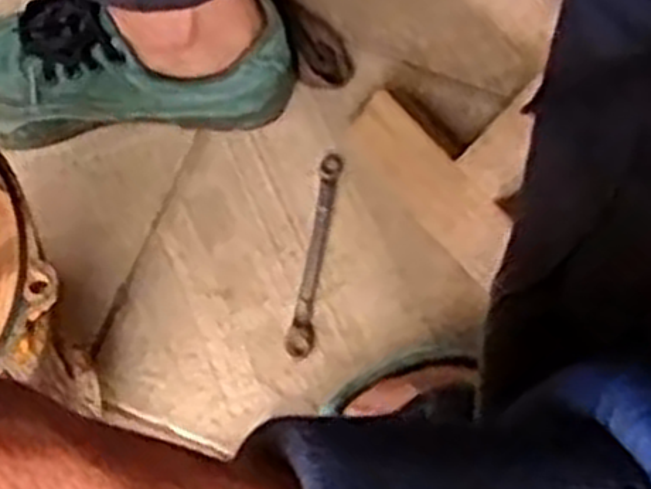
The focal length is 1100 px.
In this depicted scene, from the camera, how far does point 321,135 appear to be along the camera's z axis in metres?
0.759

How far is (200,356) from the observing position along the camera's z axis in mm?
688

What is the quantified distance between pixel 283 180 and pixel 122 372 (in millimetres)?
170

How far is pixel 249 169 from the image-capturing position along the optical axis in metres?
0.749

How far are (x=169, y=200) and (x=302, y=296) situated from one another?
0.112 m

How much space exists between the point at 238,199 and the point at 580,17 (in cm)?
32.9

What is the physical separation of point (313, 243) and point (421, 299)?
0.078 metres

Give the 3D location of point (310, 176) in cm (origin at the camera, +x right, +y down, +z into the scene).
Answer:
(-1.1, -4.6, 75.0)

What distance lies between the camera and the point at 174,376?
681 mm

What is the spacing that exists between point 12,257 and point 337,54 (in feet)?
1.396

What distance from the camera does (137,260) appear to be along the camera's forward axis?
72.1cm

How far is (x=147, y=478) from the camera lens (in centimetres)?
12.2

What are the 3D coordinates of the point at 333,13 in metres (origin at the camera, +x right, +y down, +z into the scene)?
(0.005, -0.166, 0.788)

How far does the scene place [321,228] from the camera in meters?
0.729

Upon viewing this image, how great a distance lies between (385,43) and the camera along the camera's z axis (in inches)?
30.80

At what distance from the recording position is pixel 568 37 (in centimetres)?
46.5

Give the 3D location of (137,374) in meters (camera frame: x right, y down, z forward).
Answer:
(-0.117, 0.080, 0.682)

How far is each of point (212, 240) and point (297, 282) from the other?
0.201 ft
